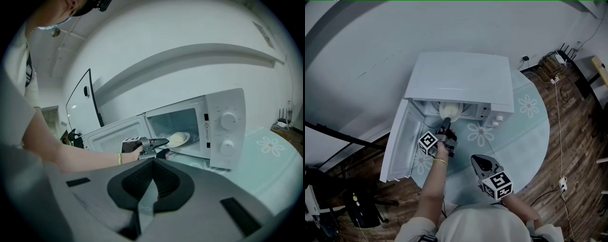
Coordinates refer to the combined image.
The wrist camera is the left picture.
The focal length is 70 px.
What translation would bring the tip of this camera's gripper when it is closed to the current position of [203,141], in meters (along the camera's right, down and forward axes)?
(0.190, 0.020, 0.116)

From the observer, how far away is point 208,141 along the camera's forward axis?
0.672 feet

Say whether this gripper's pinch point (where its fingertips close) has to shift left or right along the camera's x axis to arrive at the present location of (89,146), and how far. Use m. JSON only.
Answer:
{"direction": "left", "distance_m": 0.288}

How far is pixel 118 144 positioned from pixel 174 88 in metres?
0.692

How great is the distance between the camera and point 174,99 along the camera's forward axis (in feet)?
2.283

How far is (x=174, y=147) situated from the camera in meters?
0.333

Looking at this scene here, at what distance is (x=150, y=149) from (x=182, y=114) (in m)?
0.406

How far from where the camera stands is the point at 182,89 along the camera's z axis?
654 millimetres

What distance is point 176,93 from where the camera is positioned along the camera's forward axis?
678 mm

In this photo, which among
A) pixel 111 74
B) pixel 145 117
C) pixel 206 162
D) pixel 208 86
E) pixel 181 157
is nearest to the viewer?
pixel 206 162

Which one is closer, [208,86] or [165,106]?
[165,106]

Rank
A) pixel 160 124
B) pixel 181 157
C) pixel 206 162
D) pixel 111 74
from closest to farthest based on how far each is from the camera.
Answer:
pixel 206 162, pixel 181 157, pixel 160 124, pixel 111 74

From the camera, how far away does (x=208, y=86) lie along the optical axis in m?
0.572

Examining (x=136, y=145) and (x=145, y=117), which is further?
(x=145, y=117)

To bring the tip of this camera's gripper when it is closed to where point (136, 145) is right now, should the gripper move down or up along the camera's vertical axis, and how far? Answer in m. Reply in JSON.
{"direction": "down", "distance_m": 0.038}

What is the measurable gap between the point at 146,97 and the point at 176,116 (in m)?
0.400

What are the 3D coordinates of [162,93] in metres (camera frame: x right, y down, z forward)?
(0.109, -0.289, 0.715)

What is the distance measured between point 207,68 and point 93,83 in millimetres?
1385

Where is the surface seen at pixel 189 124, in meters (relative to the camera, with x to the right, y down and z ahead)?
(0.273, 0.027, 0.494)

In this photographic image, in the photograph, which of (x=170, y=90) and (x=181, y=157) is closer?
(x=181, y=157)

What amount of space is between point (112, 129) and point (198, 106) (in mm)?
377

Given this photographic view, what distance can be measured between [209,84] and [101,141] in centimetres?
99.2

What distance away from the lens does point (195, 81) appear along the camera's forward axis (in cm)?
59.6

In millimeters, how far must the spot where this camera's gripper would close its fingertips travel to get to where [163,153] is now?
142

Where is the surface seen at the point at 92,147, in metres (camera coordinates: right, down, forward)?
(-0.286, 0.121, 0.270)

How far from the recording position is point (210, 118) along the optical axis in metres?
0.162

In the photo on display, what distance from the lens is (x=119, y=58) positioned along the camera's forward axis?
576 millimetres
